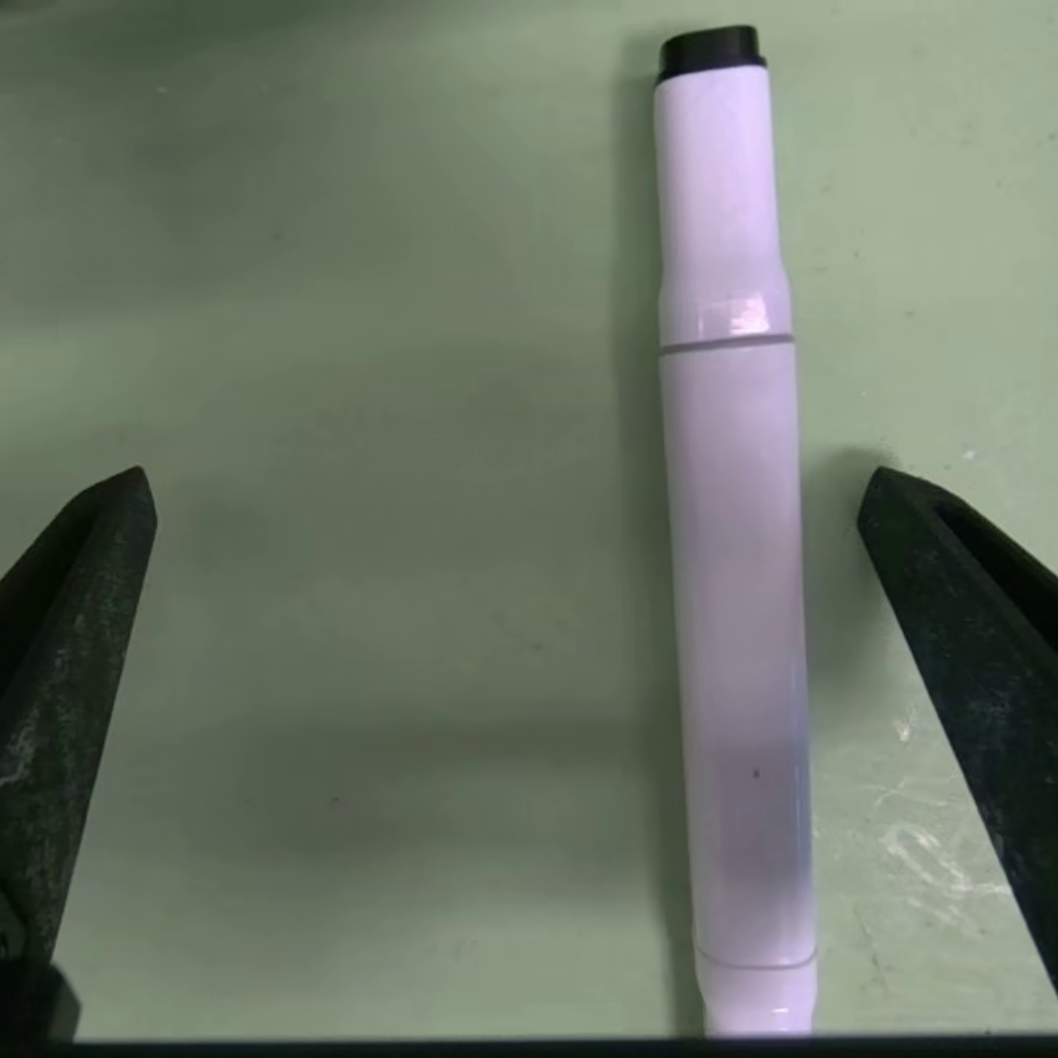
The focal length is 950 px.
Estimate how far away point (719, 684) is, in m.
0.117
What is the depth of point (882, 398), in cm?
11.9
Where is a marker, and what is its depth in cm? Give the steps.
Position in the image: (728, 513)
Opposite edges: (670, 534), (801, 528)
Span in pixels = sqrt((801 - 670)**2 + (534 - 528)**2) = 131 px
Actual span ~ 1.5 cm
Distance = focal length * actual span / span in pixels = 950 * 1.5 / 131 = 10.9 cm
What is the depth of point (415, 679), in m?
0.132
